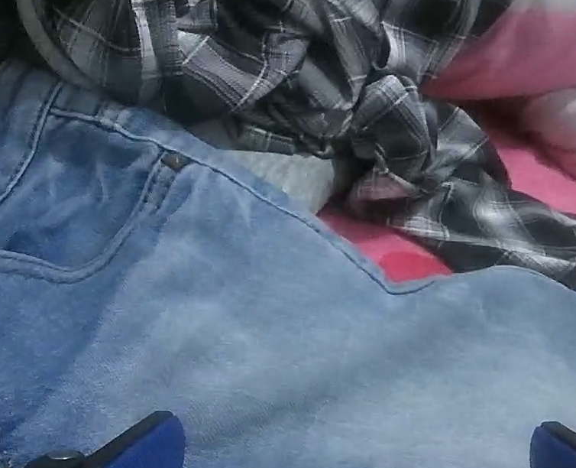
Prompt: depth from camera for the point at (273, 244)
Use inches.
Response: About 8.6 inches

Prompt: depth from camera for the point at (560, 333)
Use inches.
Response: About 8.3 inches

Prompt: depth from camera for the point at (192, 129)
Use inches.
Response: About 9.7 inches

